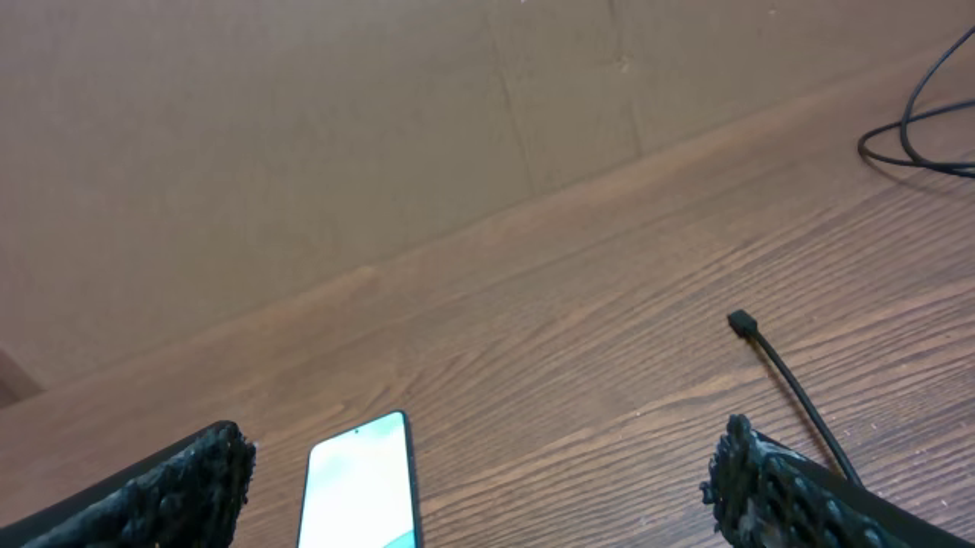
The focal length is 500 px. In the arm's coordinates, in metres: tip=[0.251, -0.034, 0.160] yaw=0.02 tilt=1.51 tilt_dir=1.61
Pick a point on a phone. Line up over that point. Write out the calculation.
Phone: at (360, 509)
Where the gripper would land: below the picture
Gap right in the picture ≈ -0.132 m
Gap up in the picture ≈ 0.122 m
Picture right, in the arm's axes = (cos(yaw), sin(yaw)) = (cos(0.02), sin(0.02)) = (1.000, 0.020)
Picture up, in the arm's axes = (-sin(yaw), cos(yaw)) = (-0.020, 1.000)
Move = gap right × picture right + gap up × picture up = -0.132 × (1.000, 0.020) + 0.122 × (-0.020, 1.000) = (-0.134, 0.119) m
Goal = tip + move = (0.251, -0.034) + (-0.134, 0.119) = (0.117, 0.085) m
Distance to move = √((-0.134)² + 0.119²) = 0.179 m
Already lined up (within 0.02 m)? 0.179 ≥ 0.02, so no
